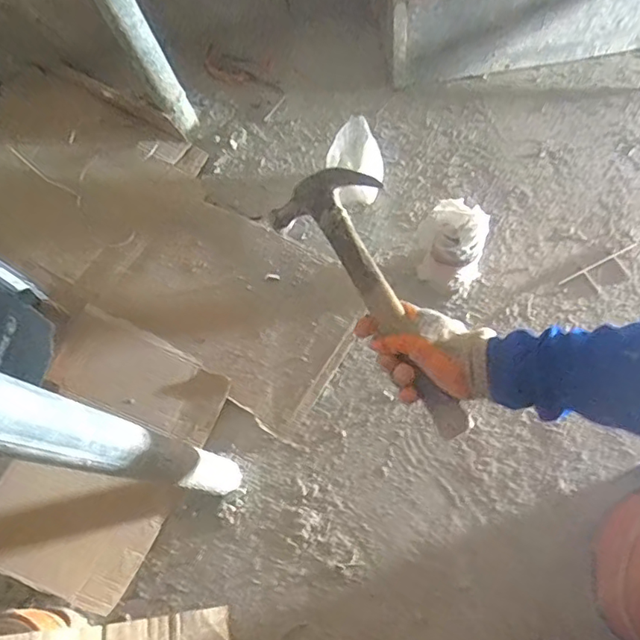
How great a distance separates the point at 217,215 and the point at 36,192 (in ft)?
0.992

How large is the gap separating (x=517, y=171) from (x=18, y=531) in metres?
0.859

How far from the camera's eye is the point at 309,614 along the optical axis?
60.1 cm

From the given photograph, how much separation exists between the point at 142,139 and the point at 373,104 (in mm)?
386

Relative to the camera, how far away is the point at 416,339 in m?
0.492

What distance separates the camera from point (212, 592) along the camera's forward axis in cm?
62.9

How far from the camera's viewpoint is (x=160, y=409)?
715 mm

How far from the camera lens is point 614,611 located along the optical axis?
0.300 meters

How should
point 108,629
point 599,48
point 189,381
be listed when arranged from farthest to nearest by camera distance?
point 599,48, point 189,381, point 108,629

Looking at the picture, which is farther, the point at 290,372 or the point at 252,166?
the point at 252,166

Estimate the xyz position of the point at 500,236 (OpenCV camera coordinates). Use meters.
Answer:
(0.272, -0.123, 0.774)

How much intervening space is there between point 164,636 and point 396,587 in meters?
0.279

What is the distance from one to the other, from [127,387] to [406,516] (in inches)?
16.19

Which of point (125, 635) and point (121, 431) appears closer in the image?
point (121, 431)

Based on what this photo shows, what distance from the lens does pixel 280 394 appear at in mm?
716

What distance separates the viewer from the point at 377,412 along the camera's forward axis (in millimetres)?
697

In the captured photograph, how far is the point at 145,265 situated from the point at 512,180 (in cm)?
58.0

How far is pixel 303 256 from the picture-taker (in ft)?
2.610

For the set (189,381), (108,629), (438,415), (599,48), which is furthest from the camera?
(599,48)

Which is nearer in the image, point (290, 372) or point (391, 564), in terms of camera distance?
point (391, 564)

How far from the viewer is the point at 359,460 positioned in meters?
0.673

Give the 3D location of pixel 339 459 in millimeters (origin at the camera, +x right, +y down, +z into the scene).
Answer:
(26, 187, 677)

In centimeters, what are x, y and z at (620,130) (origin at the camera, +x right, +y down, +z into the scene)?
(47.6, -29.7, 81.9)
